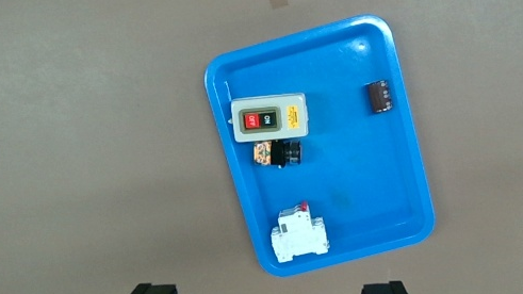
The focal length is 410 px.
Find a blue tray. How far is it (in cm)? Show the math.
Location: (360, 176)
Endpoints: (292, 35), (349, 259)
Size in the image = √((349 - 292)² + (259 - 35)²) = 231 px
Physical size ≈ 32.8 cm
Distance = focal length × physical size / size in the image = 410 × 32.8 / 231 = 58.2 cm
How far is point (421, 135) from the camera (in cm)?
60.1
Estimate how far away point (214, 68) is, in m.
0.562
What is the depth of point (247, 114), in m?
0.545
